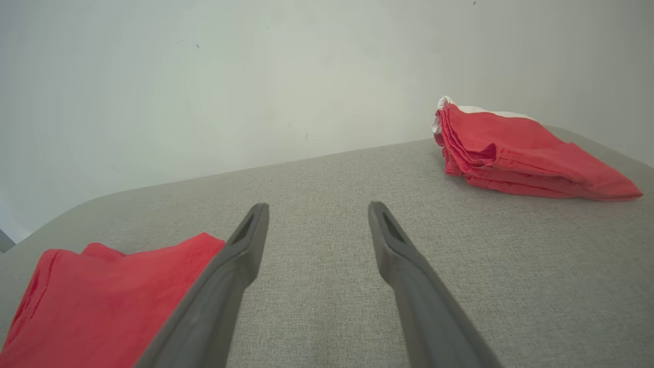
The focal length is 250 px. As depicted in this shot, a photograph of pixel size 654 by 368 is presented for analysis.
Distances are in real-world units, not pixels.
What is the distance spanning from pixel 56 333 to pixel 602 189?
478 millimetres

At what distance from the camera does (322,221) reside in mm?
277

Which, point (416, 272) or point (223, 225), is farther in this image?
point (223, 225)

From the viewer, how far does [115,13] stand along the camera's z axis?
1.726 ft

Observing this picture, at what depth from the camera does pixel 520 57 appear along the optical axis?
1.629ft

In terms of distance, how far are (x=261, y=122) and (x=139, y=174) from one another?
40.8 centimetres

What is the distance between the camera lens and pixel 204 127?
2.071 ft

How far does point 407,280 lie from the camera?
2.92 inches

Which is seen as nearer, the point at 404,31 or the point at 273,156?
the point at 404,31

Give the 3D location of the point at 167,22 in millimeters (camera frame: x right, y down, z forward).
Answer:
(-344, -390, 527)

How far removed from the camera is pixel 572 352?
14.1cm

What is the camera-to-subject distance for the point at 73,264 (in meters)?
0.225

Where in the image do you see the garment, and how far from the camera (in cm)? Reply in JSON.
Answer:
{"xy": [102, 302], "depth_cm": 19.2}

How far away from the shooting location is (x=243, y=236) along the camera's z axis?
90 millimetres

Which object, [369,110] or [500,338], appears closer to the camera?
[500,338]

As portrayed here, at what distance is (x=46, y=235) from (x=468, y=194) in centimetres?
64.3

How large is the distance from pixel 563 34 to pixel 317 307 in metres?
0.686

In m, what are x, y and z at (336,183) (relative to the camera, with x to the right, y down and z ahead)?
(0.013, -0.027, 0.343)
